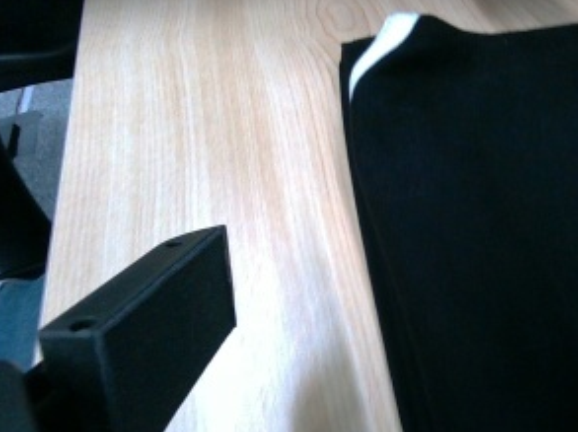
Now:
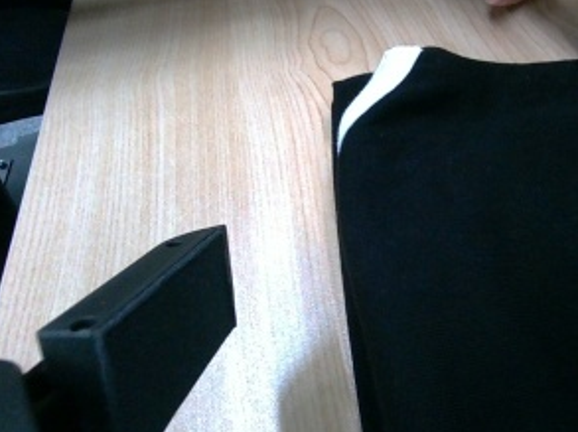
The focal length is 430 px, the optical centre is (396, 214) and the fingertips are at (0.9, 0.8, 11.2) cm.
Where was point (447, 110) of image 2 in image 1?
[440, 67]
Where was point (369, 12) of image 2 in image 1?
out of view
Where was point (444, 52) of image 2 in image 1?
[437, 20]
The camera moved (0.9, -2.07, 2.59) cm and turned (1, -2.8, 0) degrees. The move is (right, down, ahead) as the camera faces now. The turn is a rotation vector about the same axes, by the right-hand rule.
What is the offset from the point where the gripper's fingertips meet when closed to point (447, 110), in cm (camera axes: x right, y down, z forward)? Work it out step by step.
Same point in image 1: (440, 67)
Lens distortion: small
Corrected for the turn = (440, 67) rotated by (-1, 2.8, 0) degrees = (461, 74)
Parallax in y = 74 − 110 = -36 px
Pixels from centre = 74 − 214 = -140 px
Depth = (focal length × move down − pixels from centre × move ahead) / parallax = (430 × (-2.07) − (-140) × 2.59) / (-36) = (-890.1 − (-362.6)) / (-36) = -527.5 / (-36) = 14.7 cm
Right of the camera = (x − centre x) × depth / focal length = (447 − 396) × 14.7 / 430 = 1.7 cm
Down from the camera = (y − centre y) × depth / focal length = (110 − 214) × 14.7 / 430 = -3.6 cm
Offset = (right, down, depth) − fingertips = (1.7, -3.6, 14.7) − (0.9, 0.8, 11.2) = (0.8, -4.4, 3.5) cm
If I closed now, would that point be between the fingertips? no
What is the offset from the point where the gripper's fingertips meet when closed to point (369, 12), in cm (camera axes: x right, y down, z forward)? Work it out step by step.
Same point in image 1: out of view, so can't triangulate
Estimated depth ≈ 19.6 cm
Right of the camera = (x − centre x) × depth / focal length = (369 − 396) × 19.6 / 430 = -1.2 cm
Down from the camera = (y − centre y) × depth / focal length = (12 − 214) × 19.6 / 430 = -9.2 cm
Offset = (right, down, depth) − fingertips = (-1.2, -9.2, 19.6) − (0.9, 0.8, 11.2) = (-2.1, -10.0, 8.4) cm
If I closed now, would that point be between the fingertips? no
